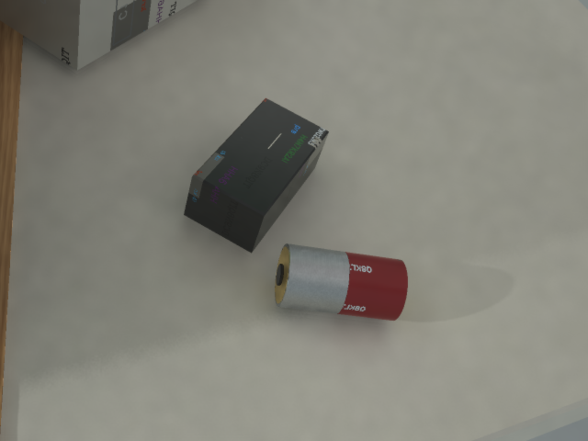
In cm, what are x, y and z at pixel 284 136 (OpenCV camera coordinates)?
(-0.4, -3.8, 33.3)

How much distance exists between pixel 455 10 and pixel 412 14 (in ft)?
0.125

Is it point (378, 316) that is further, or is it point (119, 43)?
point (119, 43)

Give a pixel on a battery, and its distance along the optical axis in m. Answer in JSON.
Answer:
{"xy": [340, 282], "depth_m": 0.289}

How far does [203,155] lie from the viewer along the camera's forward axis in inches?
13.76

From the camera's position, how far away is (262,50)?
41.7 cm

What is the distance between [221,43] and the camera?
41.1 centimetres

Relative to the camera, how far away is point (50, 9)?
346 millimetres

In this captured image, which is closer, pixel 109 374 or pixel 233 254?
pixel 109 374

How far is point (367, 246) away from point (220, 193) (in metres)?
0.077

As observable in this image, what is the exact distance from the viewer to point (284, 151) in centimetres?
32.6

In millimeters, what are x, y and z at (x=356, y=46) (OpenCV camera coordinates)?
(38, -106, 444)

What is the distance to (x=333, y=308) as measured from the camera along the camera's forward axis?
0.964 feet

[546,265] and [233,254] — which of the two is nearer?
[233,254]

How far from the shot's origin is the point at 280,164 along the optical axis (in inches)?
12.60

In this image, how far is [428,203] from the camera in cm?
36.8

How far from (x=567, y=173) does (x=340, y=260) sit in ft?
0.614

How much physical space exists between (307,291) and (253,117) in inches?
3.66
